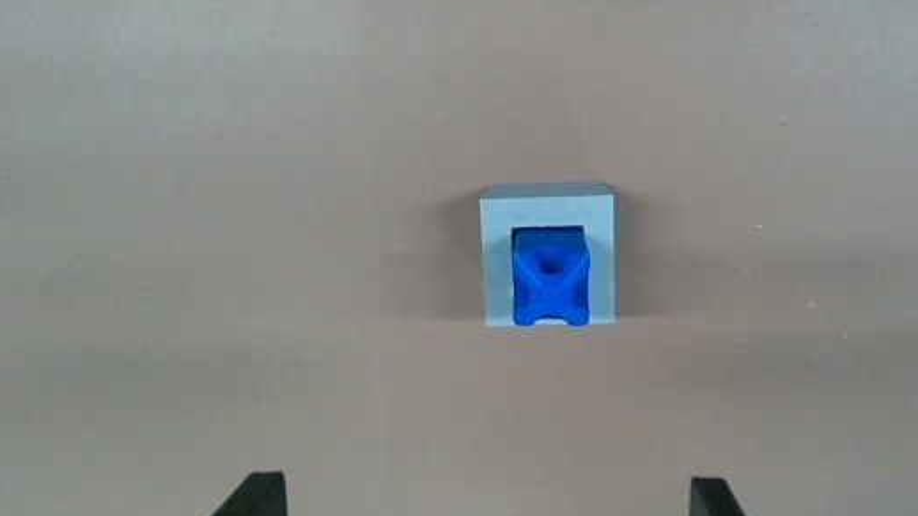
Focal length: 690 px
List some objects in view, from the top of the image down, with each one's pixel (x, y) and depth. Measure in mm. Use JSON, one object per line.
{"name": "light blue block", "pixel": [589, 206], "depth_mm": 459}
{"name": "blue plastic block", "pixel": [550, 265], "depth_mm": 419}

